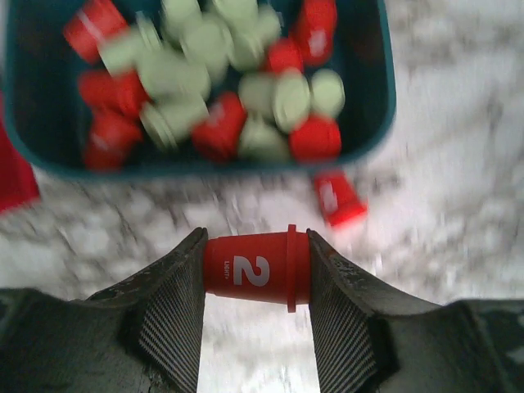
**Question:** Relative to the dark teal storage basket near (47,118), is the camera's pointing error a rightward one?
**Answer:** yes

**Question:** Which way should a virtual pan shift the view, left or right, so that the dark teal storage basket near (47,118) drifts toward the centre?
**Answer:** left

